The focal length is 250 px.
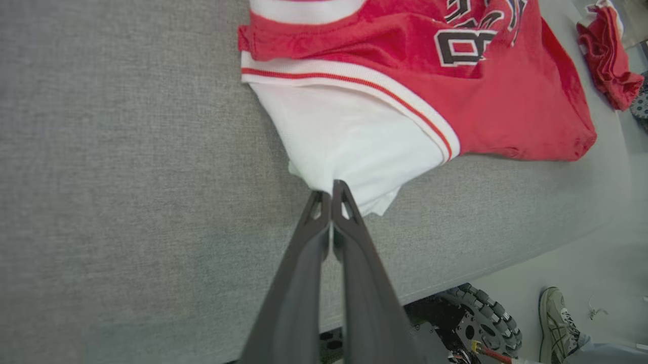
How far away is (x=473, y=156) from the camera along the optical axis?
22.9 cm

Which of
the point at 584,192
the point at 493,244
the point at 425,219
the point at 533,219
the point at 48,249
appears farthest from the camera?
the point at 584,192

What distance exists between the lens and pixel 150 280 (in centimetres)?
12.5

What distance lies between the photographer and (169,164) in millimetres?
130

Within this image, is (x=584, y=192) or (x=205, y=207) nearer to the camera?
(x=205, y=207)

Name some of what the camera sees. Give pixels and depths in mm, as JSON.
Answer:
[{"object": "wheel", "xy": [481, 313], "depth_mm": 459}, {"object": "garment", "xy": [355, 137], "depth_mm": 130}]

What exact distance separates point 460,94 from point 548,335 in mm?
991

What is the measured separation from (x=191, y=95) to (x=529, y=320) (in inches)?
39.42

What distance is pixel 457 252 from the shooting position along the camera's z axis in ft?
0.704

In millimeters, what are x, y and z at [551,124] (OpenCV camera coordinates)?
(262, -58, 276)

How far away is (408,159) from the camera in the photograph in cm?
14.4

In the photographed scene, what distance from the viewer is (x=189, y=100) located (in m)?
0.136

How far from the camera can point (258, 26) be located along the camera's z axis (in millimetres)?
131

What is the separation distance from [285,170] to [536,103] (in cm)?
29.0

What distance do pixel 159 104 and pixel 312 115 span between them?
0.082 m

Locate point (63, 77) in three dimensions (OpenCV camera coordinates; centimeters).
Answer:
(-12.7, -4.7, 11.4)

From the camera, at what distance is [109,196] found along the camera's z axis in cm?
11.9
